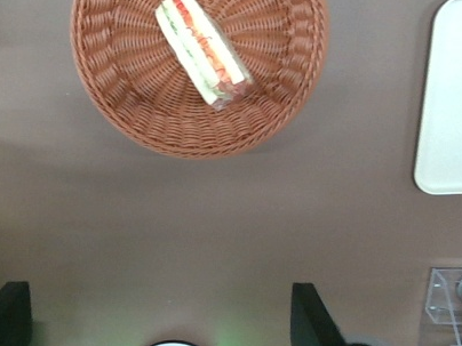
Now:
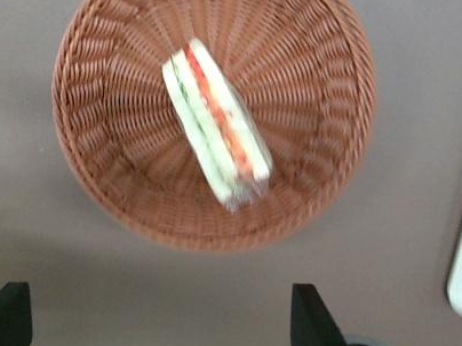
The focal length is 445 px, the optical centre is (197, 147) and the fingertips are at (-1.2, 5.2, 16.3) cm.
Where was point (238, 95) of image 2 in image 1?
[218, 26]
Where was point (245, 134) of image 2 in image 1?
[224, 52]
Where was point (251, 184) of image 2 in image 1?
[231, 88]
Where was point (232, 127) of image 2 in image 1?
[213, 47]
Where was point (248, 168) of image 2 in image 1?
[227, 76]
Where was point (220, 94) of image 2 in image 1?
[201, 24]
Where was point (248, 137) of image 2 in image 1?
[227, 54]
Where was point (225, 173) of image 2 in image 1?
[211, 83]
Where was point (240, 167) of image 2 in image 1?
[221, 76]
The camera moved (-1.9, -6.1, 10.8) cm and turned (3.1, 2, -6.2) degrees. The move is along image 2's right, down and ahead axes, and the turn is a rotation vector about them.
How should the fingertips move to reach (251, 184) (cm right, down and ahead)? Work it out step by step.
Match in image 1: (231, 88)
Lens distortion: small
Without the rotation = (231, 88) rotated by (-3.1, -2, 6.2) degrees = (220, 116)
Parallax in y = 116 − 184 = -68 px
Pixels from centre = 116 − 147 = -31 px
Depth = (focal length × move down − pixels from centre × move ahead) ÷ parallax = (445 × (-6.1) − (-31) × 10.8) ÷ (-68) = (-2714.5 − (-334.8)) ÷ (-68) = -2379.7 ÷ (-68) = 35.0 cm
Right of the camera = (x − centre x) × depth ÷ focal length = (251 − 197) × 35.0 ÷ 445 = 4.2 cm
Down from the camera = (y − centre y) × depth ÷ focal length = (184 − 147) × 35.0 ÷ 445 = 2.9 cm
From the fingertips = (right, down, depth) − fingertips = (4.2, 2.9, 35.0) − (-1.2, 5.2, 16.3) = (5.4, -2.3, 18.7) cm
Would closing now pinch that exact spot? no
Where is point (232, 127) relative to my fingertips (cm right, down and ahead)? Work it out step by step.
Match in image 1: (213, 47)
Lens distortion: small
Without the rotation = (213, 47) rotated by (-3.1, -2, 6.2) degrees = (207, 74)
Parallax in y = 74 − 127 = -53 px
Pixels from centre = 74 − 147 = -73 px
Depth = (focal length × move down − pixels from centre × move ahead) ÷ parallax = (445 × (-6.1) − (-73) × 10.8) ÷ (-53) = (-2714.5 − (-788.4)) ÷ (-53) = -1926.1 ÷ (-53) = 36.3 cm
Right of the camera = (x − centre x) × depth ÷ focal length = (232 − 197) × 36.3 ÷ 445 = 2.9 cm
Down from the camera = (y − centre y) × depth ÷ focal length = (127 − 147) × 36.3 ÷ 445 = -1.6 cm
From the fingertips = (right, down, depth) − fingertips = (2.9, -1.6, 36.3) − (-1.2, 5.2, 16.3) = (4.1, -6.8, 20.0) cm
Would closing now pinch that exact spot? no
